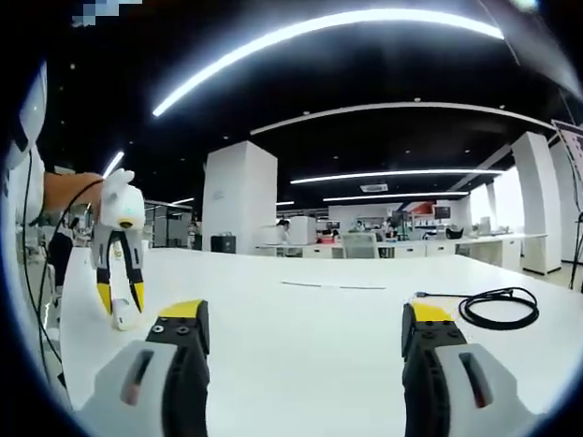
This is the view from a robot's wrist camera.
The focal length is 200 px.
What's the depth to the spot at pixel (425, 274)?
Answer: 0.52 meters.
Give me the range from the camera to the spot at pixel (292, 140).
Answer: 3.64 meters.
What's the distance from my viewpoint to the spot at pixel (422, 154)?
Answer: 3.58 meters.
